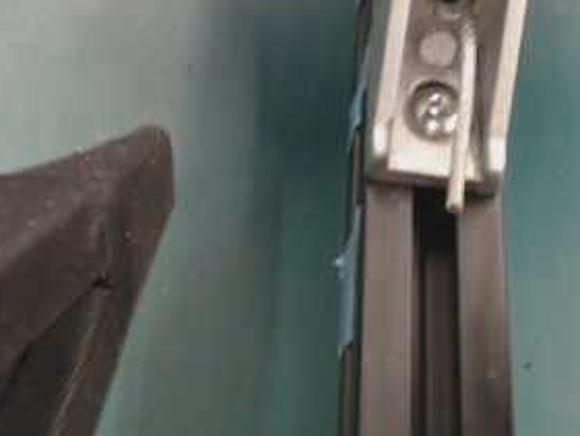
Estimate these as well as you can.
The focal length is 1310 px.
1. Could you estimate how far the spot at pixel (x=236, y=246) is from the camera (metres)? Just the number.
0.220
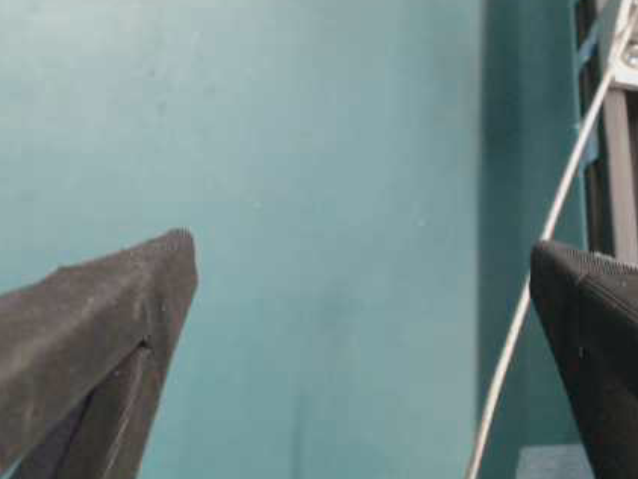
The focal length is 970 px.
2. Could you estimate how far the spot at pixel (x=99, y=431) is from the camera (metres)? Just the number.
0.134
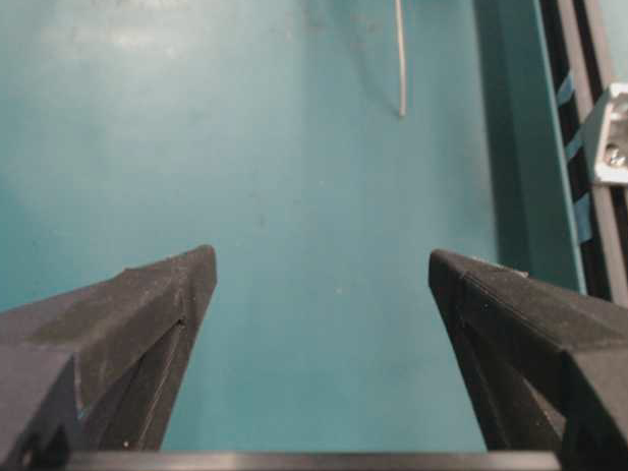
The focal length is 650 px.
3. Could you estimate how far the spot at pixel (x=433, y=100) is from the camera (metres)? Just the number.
0.316
